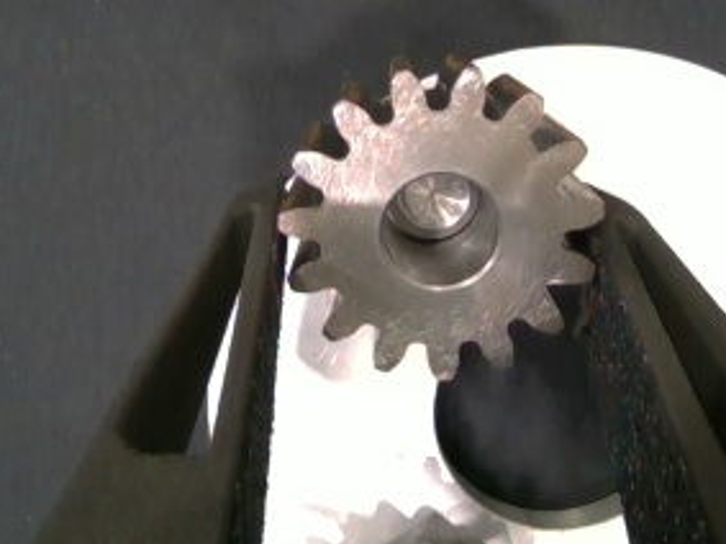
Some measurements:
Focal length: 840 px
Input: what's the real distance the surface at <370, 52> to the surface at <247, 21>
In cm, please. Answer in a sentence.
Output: Between the surface at <370, 52> and the surface at <247, 21>, the distance is 2.4 cm.
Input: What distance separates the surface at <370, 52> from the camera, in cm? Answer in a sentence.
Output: The range from the camera to the surface at <370, 52> is 15.4 cm.
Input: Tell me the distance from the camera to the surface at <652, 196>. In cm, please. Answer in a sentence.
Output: Looking through the camera, the surface at <652, 196> is about 15.5 cm away.
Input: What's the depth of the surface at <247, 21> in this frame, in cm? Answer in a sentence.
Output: The surface at <247, 21> lies at roughly 15.2 cm from the camera.
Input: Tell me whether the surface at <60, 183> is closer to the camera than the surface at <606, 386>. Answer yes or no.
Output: No
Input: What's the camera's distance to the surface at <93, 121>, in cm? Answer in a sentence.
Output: Looking through the camera, the surface at <93, 121> is about 15.6 cm away.
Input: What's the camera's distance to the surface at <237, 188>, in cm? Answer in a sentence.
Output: The estimated depth of the surface at <237, 188> from the camera is 15.9 cm.
